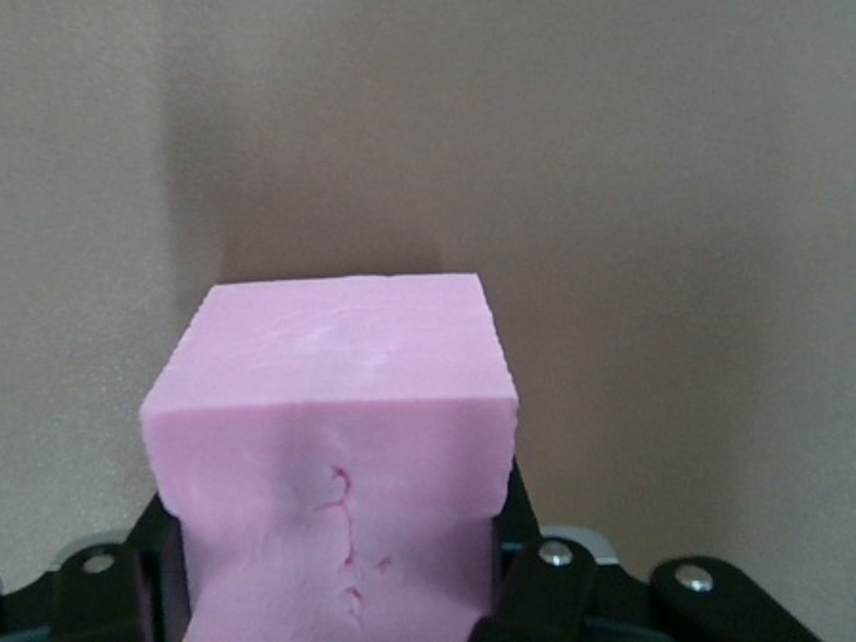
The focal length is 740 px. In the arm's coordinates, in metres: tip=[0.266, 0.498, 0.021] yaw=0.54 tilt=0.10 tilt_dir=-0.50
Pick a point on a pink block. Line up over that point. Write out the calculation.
Pink block: pixel (328, 420)
Going straight down, the gripper lands at: (346, 483)
Gap right in the picture ≈ -0.001 m
Gap up in the picture ≈ 0.037 m
Picture right, in the arm's axes = (cos(yaw), sin(yaw)) = (cos(0.54), sin(0.54)) = (0.858, 0.514)
Picture up, in the arm's axes = (-sin(yaw), cos(yaw)) = (-0.514, 0.858)
Move = gap right · picture right + gap up · picture up = -0.001 · (0.858, 0.514) + 0.037 · (-0.514, 0.858) = (-0.020, 0.031) m
Goal = tip + move = (0.266, 0.498) + (-0.020, 0.031) = (0.246, 0.529) m
Length of the move = √((-0.020)² + 0.031²) = 0.037 m
Lined up before moving (within 0.02 m)? 0.037 ≥ 0.02, so no
